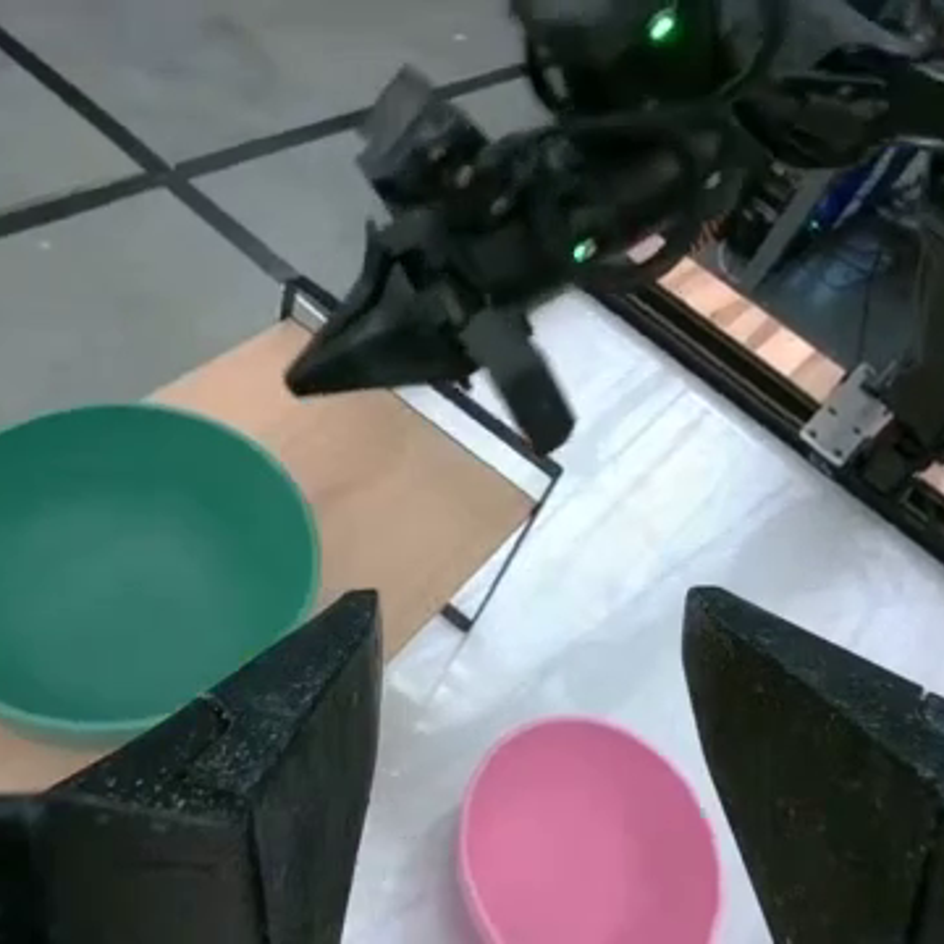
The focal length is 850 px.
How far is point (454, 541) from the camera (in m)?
0.454
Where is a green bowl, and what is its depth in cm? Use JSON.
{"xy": [108, 559], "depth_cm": 35.2}
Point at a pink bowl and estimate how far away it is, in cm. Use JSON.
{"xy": [586, 829], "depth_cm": 51.4}
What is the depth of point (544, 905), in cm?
48.9
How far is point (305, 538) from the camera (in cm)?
33.5
